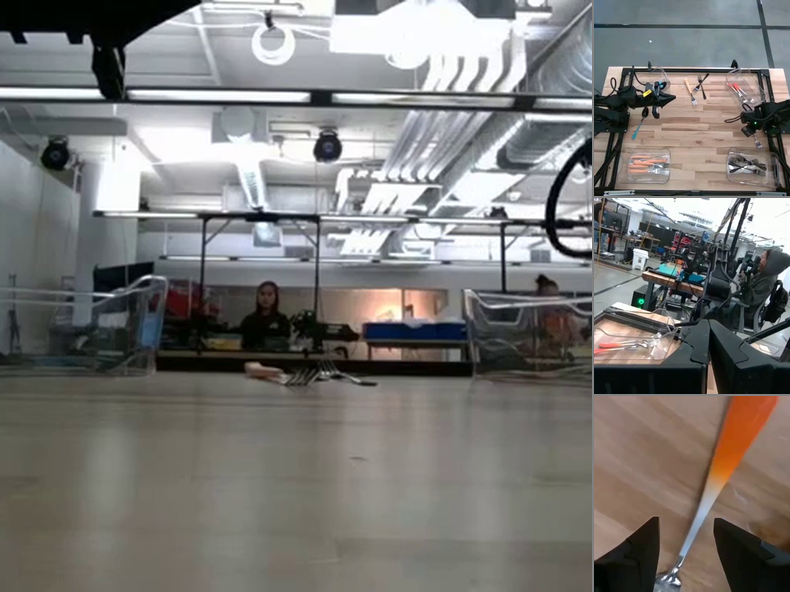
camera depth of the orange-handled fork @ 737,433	9.1 cm
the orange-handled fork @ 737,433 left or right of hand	Right
